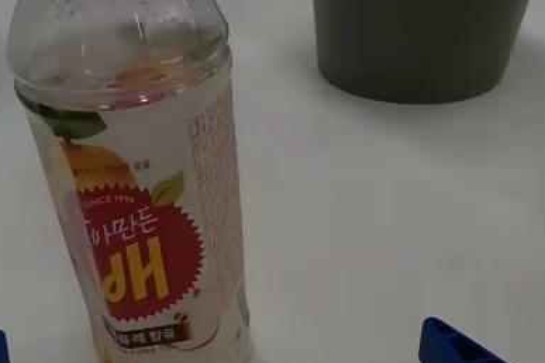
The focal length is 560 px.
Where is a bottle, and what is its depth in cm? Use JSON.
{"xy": [124, 82], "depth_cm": 14.6}
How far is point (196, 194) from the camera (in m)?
0.173
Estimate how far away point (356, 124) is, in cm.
41.1
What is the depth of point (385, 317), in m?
0.257
